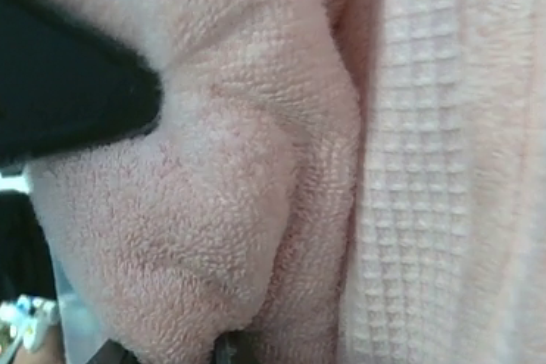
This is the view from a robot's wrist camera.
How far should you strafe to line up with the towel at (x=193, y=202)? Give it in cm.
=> right 0.3
